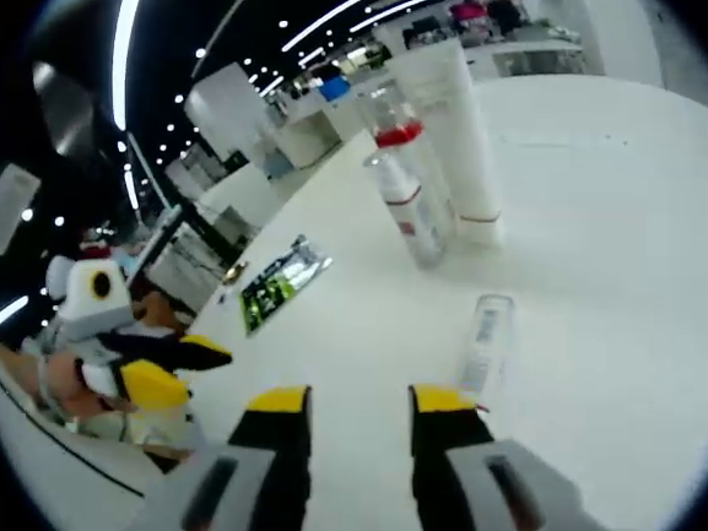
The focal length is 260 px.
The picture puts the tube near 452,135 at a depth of 16.4 centimetres.
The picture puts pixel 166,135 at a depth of 359.5 centimetres.
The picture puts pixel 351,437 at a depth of 17.1 centimetres.
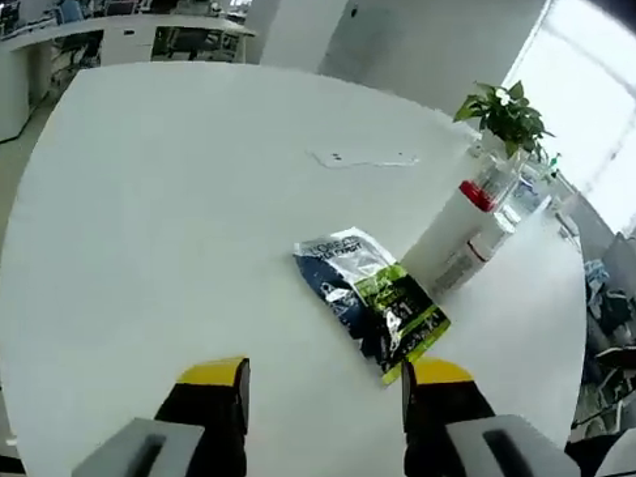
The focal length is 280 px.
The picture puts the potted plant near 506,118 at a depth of 76.6 centimetres.
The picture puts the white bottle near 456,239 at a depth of 24.7 centimetres.
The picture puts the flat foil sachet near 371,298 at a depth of 25.4 centimetres.
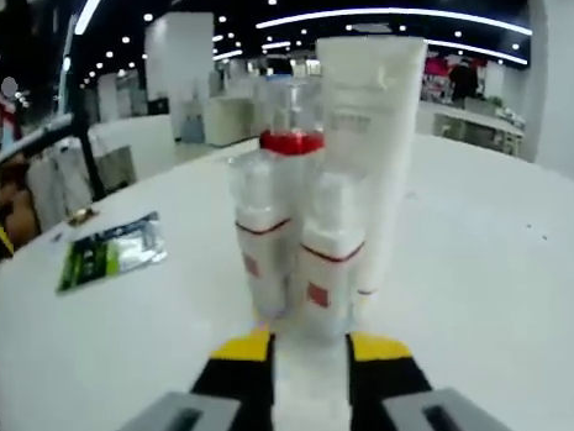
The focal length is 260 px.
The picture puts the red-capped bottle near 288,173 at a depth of 15.2 centimetres.
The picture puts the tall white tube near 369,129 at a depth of 11.8 centimetres.
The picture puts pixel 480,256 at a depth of 22.3 centimetres.
